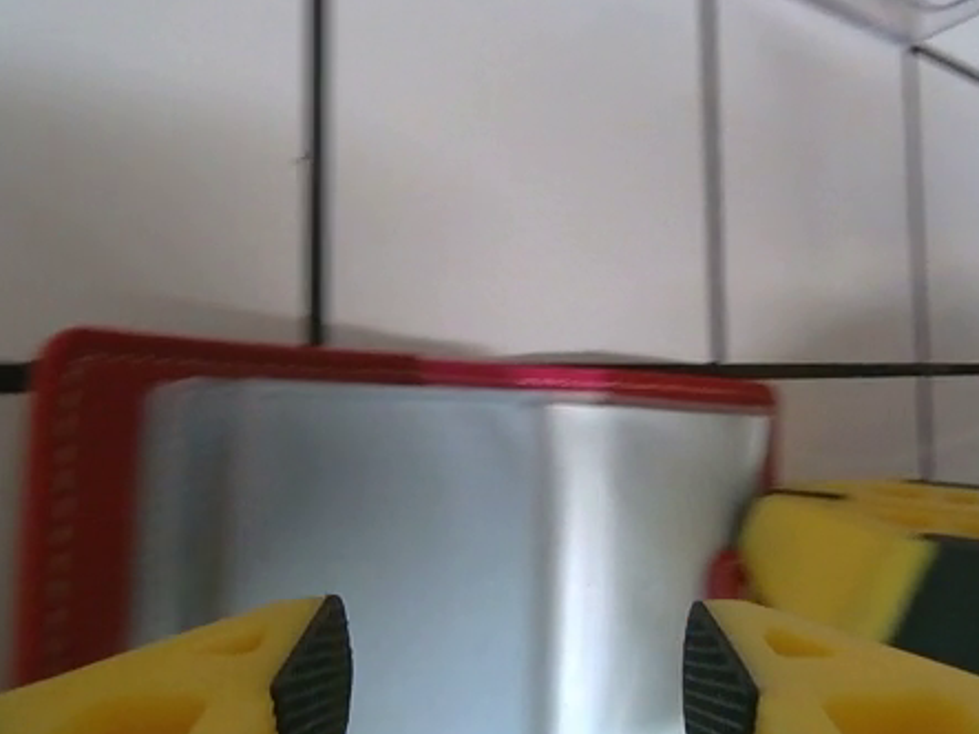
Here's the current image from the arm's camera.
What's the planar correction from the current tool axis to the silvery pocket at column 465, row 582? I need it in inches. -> Left by 0.3 inches, down by 1.0 inches.
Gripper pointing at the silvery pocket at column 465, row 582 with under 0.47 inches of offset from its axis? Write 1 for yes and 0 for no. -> 0
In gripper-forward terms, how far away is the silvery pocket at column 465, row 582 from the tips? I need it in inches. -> 1.4 inches.
